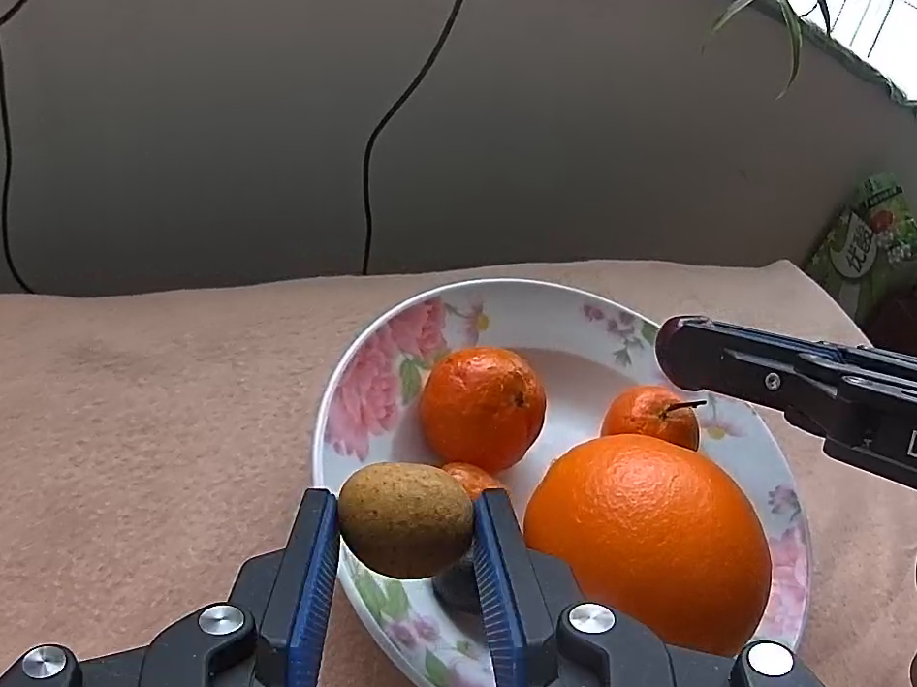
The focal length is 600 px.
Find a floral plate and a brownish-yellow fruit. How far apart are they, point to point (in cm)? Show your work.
Floral plate: pixel (582, 341), depth ~ 23.5 cm
Brownish-yellow fruit: pixel (404, 515), depth ~ 11.0 cm
Gap across the image ~ 8.0 cm
Depth gap = 23.5 - 11.0 = 12.5 cm
Distance = sqrt(gap across the image**2 + depth gap**2) = sqrt(8.0**2 + 12.5**2) = 14.8 cm
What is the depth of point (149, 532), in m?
0.161
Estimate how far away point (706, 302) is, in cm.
32.6
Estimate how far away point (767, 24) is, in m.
0.397
